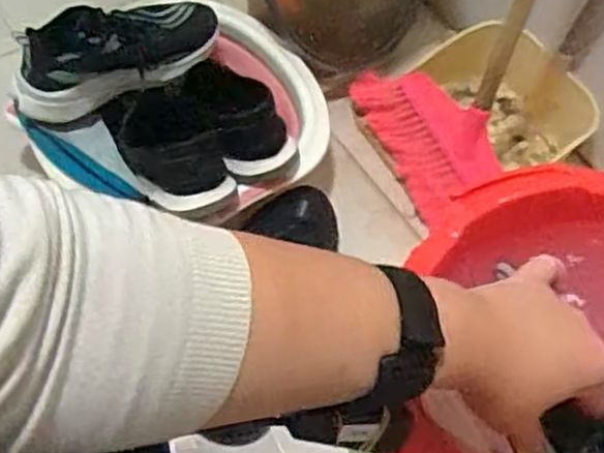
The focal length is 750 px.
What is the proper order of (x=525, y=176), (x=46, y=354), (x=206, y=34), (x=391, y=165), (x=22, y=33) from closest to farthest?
(x=46, y=354) → (x=525, y=176) → (x=22, y=33) → (x=206, y=34) → (x=391, y=165)

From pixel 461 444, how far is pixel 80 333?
12.09 inches

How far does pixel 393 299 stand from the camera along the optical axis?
38.4cm

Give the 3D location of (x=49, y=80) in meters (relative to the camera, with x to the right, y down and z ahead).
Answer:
(-0.292, -0.169, 0.846)

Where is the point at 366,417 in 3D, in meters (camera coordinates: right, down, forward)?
(0.034, 0.103, 0.414)

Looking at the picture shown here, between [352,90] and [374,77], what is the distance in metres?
0.037

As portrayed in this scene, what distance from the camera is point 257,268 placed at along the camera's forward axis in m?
0.360

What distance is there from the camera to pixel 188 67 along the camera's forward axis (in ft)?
3.000

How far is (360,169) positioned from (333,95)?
17.5cm

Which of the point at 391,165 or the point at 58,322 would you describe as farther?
the point at 391,165

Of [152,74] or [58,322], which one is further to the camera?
[152,74]

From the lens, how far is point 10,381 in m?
0.280

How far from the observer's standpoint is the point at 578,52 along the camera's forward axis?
994 mm

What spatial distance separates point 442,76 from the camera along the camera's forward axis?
1105mm

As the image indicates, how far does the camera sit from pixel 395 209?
98.4cm

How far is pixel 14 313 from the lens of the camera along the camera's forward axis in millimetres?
271

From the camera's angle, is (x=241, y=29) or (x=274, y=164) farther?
(x=241, y=29)

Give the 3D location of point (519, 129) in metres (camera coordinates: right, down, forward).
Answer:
(0.306, -0.137, 1.090)

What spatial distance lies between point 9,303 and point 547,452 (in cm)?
35.8

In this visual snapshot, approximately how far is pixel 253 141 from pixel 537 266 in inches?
18.10

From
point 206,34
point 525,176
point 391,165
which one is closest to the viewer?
point 525,176

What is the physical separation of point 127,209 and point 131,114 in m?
0.597

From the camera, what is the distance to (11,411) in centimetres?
28.6
